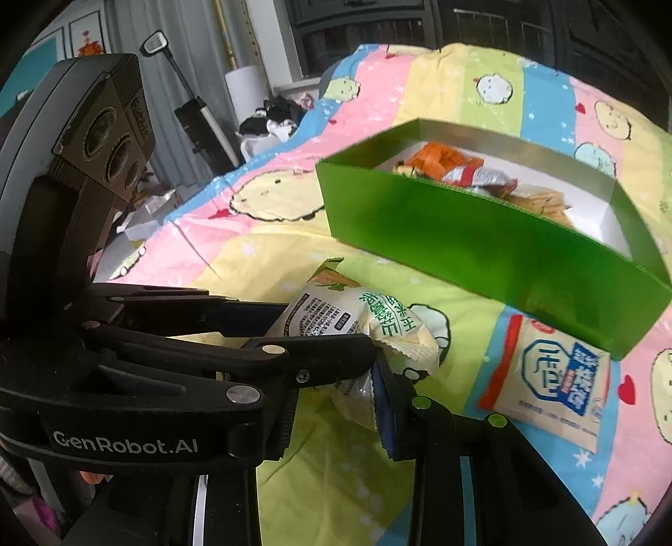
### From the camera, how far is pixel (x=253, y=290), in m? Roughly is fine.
Pixel (x=253, y=290) sits about 0.20m away.

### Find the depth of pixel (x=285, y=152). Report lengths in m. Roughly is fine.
Roughly 0.40m.

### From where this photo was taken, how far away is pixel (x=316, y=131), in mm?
It's 439mm away.

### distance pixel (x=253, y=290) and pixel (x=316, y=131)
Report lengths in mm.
About 389mm.

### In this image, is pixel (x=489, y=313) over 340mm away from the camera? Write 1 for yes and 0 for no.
0

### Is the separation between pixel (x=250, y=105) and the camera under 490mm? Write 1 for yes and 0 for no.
0

